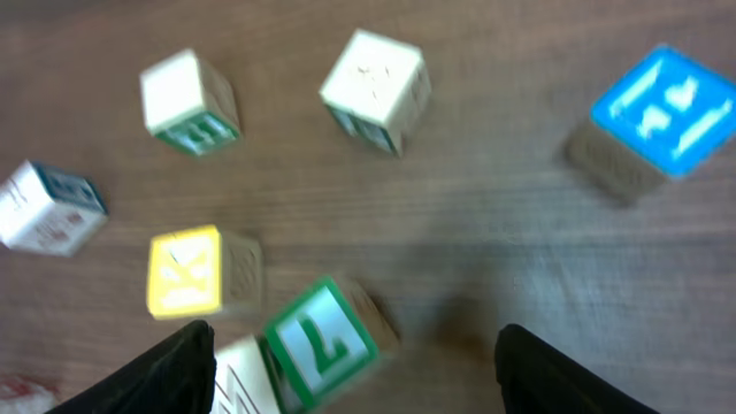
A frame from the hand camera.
(1) Which image half, left or right, should the arm drop a lid in so it shares a side with the yellow block seen at 205,275?
Solution: left
(2) To centre the pale block seen at 52,206, which direction would be productive to pan, left or right?
Solution: left
(3) If someone said the yellow block seen at 205,275 is to the right of the pale block seen at 52,206 in this photo, would they be wrong?
Solution: no
